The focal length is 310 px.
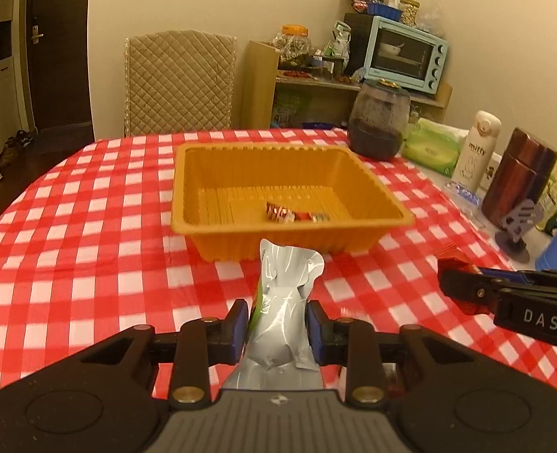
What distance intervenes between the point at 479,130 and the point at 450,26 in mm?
1048

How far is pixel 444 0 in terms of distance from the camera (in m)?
1.030

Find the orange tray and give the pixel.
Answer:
[286,226]

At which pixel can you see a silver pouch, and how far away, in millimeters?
(286, 300), 147 millimeters

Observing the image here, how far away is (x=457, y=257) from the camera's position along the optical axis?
0.601ft

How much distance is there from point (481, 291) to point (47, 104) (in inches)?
132.11

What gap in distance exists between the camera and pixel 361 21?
1.071m

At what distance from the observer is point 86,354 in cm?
7.0

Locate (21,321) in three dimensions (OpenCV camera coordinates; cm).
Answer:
(-26.5, 9.7, 22.1)

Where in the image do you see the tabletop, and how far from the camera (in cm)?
(80,239), 32.6 cm

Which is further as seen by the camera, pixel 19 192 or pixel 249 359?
pixel 19 192

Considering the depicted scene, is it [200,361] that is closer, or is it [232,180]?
[200,361]

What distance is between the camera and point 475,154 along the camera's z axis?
0.522 metres

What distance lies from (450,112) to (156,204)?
1.397 metres

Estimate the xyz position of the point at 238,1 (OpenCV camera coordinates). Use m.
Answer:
(-0.174, -0.974, 1.063)

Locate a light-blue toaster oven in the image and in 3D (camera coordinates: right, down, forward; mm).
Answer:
(405, 56), at (577, -775, 1154)

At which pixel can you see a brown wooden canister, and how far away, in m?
[519, 177], 0.440 m

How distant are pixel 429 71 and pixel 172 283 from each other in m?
1.446

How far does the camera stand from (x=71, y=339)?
226 millimetres

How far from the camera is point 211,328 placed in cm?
9.9

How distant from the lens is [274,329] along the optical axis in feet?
0.449

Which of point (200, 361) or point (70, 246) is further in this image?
point (70, 246)
